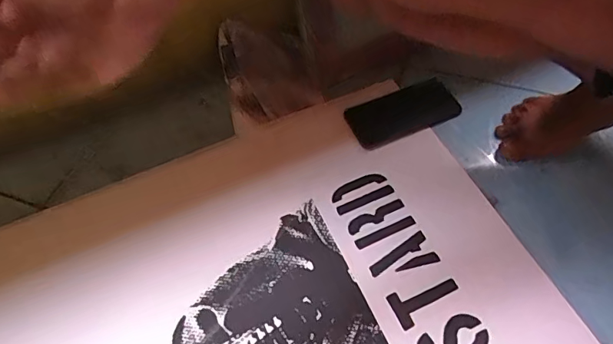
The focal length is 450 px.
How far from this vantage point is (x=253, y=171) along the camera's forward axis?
2.044 ft

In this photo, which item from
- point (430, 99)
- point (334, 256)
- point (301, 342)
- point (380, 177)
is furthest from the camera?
point (430, 99)

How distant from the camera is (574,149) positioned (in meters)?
0.572

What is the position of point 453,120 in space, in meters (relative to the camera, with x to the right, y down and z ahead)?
(0.208, -0.072, 0.642)

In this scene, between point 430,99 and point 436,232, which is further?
point 430,99

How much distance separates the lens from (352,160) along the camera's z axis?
0.615m

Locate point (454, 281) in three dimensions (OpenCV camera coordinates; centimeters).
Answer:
(17.0, 12.6, 52.1)

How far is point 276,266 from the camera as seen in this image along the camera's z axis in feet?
1.776

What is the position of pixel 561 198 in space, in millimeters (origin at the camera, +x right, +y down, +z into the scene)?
(314, 33, 560)

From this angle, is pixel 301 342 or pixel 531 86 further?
pixel 531 86

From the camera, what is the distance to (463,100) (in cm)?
65.9

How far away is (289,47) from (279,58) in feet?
0.074

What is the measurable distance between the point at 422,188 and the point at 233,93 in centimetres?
32.3

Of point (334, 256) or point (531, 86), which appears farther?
point (531, 86)

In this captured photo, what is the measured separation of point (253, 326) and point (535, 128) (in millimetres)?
436

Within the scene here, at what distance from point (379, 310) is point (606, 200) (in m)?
0.301

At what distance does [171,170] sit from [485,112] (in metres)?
0.449

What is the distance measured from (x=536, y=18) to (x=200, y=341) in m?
0.459

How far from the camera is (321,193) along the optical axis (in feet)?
1.956

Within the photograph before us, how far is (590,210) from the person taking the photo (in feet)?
1.778

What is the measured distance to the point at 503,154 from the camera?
60.8 cm

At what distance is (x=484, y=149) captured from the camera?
2.029ft

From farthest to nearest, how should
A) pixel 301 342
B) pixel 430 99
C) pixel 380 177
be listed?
pixel 430 99
pixel 380 177
pixel 301 342
